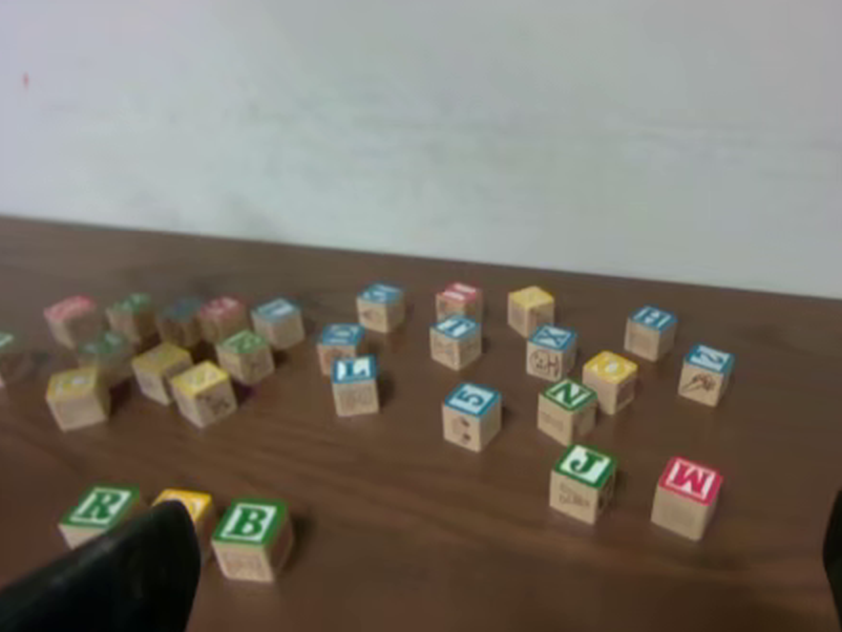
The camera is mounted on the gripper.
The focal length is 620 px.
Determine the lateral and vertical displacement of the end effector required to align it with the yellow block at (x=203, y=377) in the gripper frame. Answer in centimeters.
Aligning the claw with the yellow block at (x=203, y=377) in the gripper's own frame takes 21.1 cm left and 14.1 cm down.
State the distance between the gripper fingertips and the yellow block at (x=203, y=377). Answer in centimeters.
The yellow block at (x=203, y=377) is located 39.9 cm from the end effector's fingertips.
